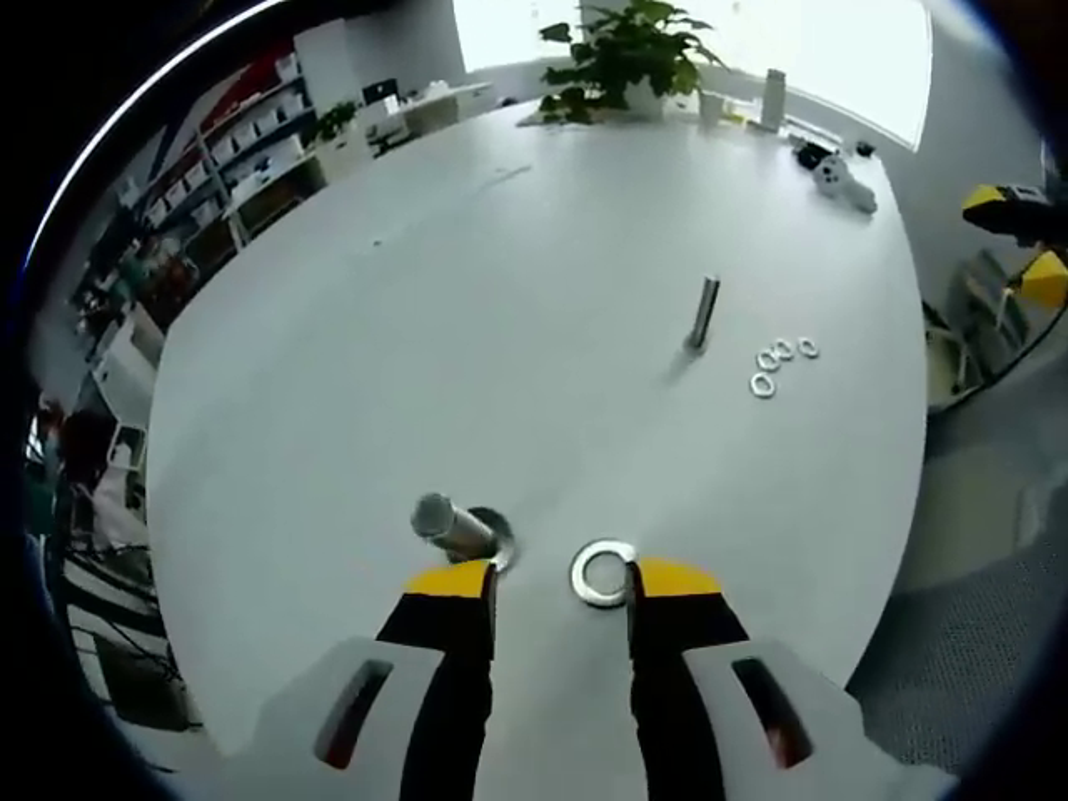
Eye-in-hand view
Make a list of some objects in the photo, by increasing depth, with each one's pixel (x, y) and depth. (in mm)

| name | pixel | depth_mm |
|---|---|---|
| silver metal ring | [506, 554] | 162 |
| silver metal ring | [621, 549] | 168 |
| silver metal ring | [761, 384] | 211 |
| thin metal rod | [698, 336] | 219 |
| silver metal ring | [768, 361] | 220 |

